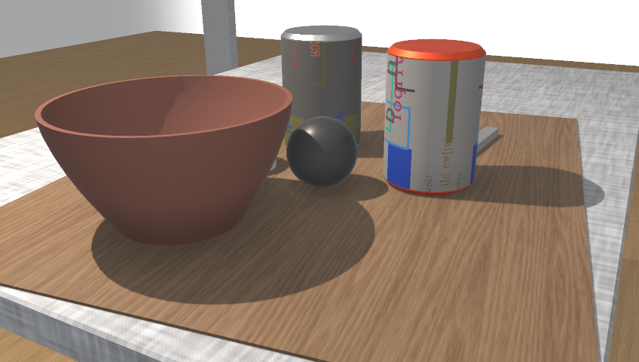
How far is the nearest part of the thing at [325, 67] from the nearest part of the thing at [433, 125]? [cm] 5.4
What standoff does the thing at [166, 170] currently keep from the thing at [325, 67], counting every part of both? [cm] 7.0
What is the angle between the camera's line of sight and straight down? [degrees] 68
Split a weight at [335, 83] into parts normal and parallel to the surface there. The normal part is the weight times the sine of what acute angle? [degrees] 0
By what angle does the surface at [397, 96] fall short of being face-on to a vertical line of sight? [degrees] 90
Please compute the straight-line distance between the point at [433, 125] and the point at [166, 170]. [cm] 20.0
